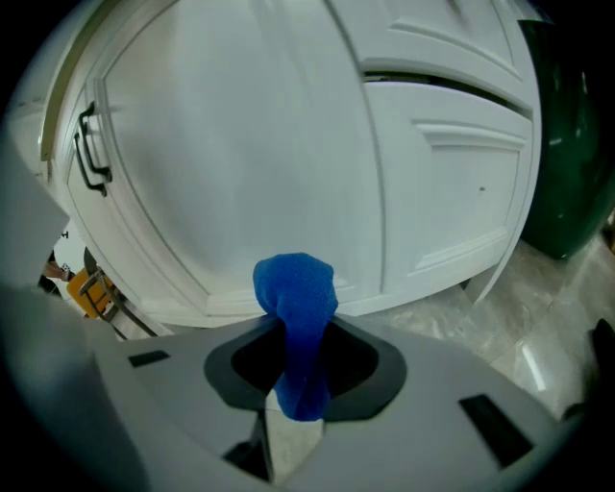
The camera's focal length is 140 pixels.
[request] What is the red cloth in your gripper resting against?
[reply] The cloth in the gripper is blue, not red.
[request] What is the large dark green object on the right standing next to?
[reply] The white cabinet
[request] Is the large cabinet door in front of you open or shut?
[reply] Shut
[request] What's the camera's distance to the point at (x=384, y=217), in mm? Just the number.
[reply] 131
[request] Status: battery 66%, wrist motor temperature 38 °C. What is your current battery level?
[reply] My battery level is 66%.
